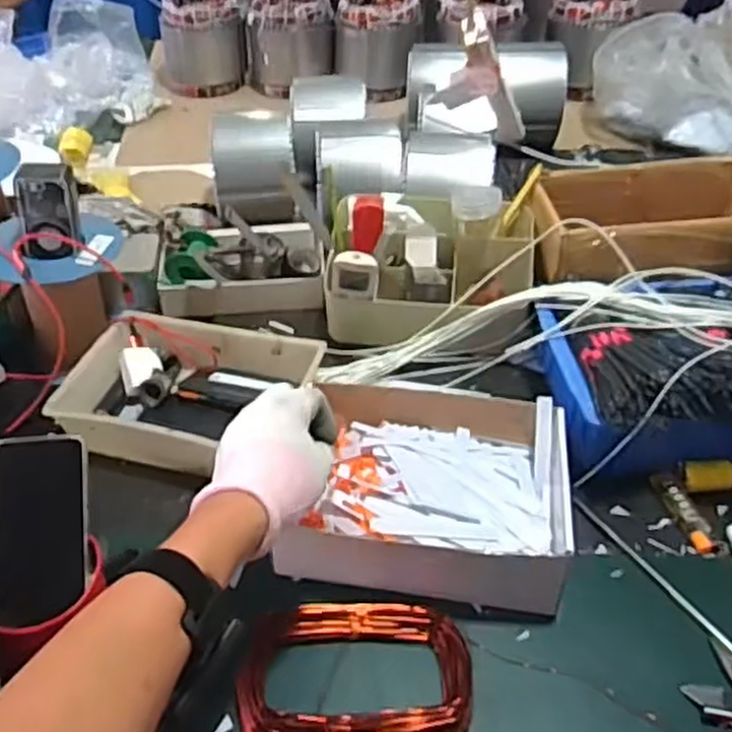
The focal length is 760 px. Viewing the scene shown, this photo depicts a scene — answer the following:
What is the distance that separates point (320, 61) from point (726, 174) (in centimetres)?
82.5

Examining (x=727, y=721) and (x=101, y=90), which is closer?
(x=727, y=721)

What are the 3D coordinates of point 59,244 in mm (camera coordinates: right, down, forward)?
(-335, -133, 807)

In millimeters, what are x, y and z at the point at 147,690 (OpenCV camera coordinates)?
(-112, 166, 385)

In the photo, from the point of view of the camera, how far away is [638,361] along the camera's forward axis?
28.67 inches

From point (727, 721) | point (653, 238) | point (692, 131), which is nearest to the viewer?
point (727, 721)

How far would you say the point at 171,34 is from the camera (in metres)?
1.415

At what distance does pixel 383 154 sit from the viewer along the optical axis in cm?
97.3

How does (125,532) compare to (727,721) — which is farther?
(125,532)

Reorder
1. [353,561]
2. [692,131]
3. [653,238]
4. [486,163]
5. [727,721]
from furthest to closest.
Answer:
[692,131], [486,163], [653,238], [353,561], [727,721]

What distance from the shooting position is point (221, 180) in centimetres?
103.3

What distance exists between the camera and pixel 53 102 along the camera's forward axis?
137.4 centimetres

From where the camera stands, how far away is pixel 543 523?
680mm

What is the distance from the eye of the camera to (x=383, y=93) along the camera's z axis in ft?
4.872

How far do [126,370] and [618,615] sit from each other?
0.542 metres

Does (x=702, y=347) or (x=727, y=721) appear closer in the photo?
(x=727, y=721)

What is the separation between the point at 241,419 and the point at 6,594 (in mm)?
246

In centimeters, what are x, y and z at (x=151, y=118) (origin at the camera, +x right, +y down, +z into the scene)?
(-40.9, -47.0, 141.8)

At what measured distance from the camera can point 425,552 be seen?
66.6cm

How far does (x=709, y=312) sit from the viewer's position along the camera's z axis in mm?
770

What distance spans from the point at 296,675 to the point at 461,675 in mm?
126

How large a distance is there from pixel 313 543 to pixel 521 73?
89.6cm

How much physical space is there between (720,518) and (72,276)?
0.695 m
